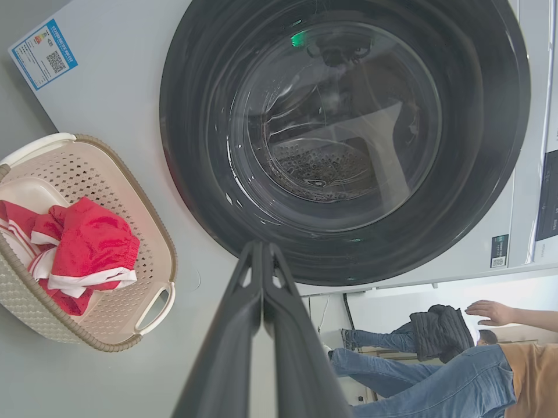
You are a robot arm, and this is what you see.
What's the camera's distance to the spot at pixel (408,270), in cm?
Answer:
43.1 centimeters
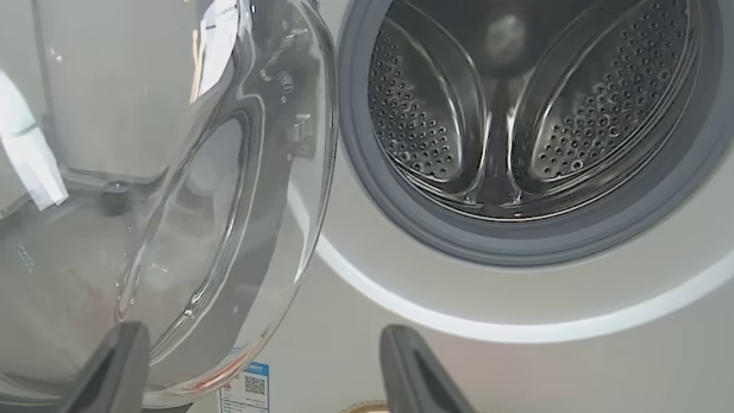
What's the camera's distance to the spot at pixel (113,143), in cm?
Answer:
24.3 centimeters
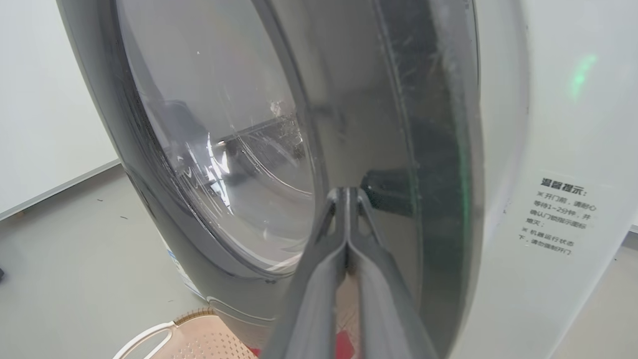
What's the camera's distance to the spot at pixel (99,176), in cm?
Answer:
114.7 centimeters
